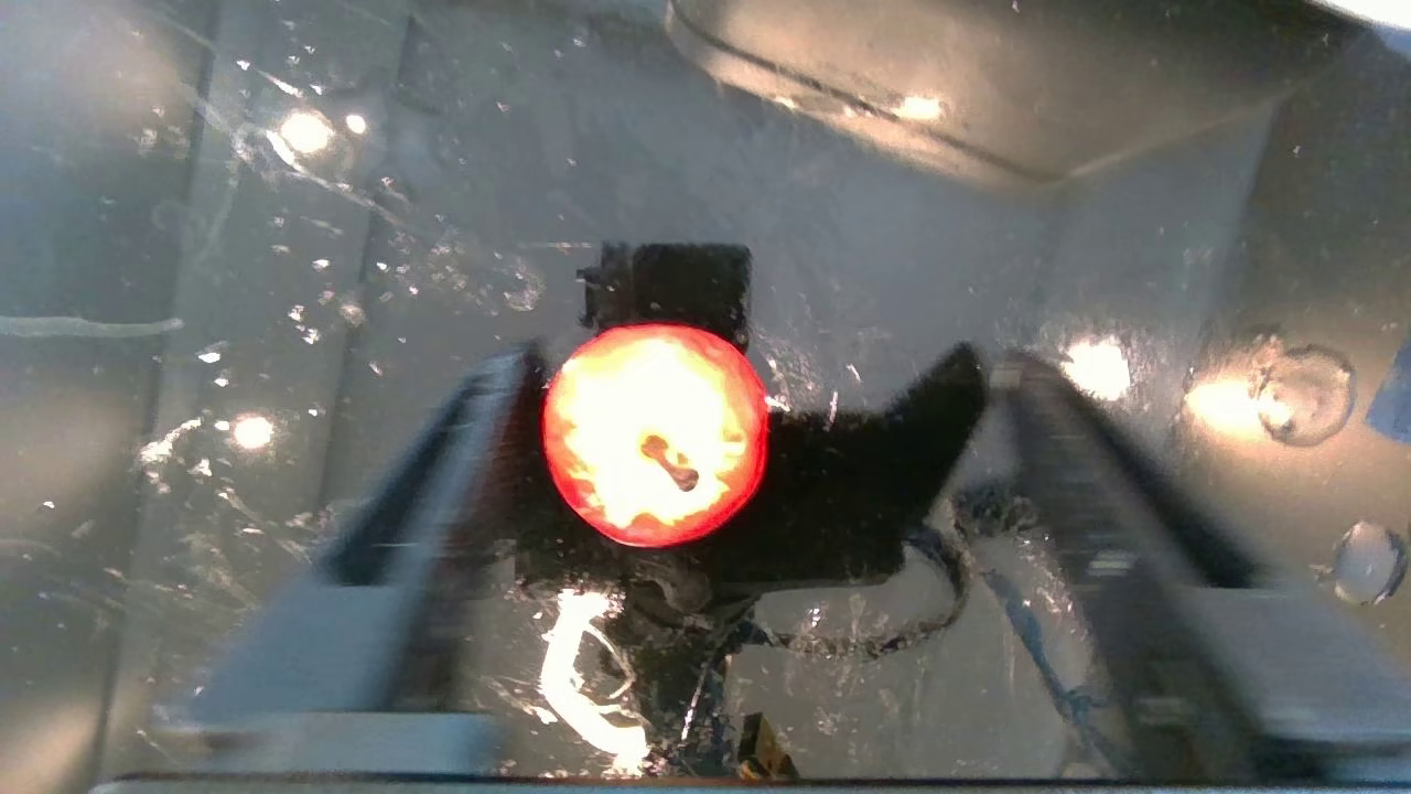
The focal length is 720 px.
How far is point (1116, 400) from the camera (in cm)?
13.5
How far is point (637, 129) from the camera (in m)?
0.124
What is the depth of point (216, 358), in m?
0.123
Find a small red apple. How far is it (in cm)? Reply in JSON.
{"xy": [654, 404], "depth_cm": 10.2}
